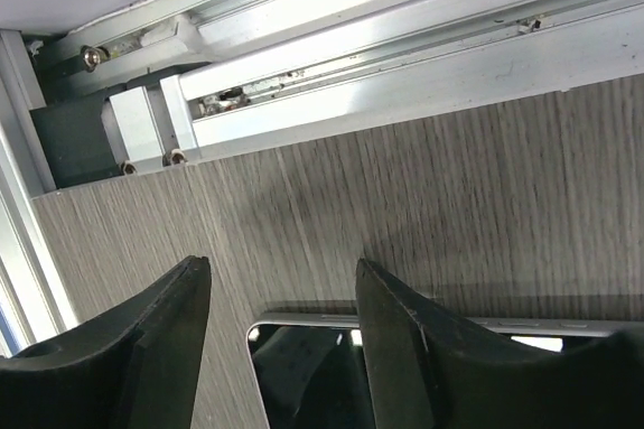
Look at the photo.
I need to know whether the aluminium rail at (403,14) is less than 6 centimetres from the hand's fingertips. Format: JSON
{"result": false}

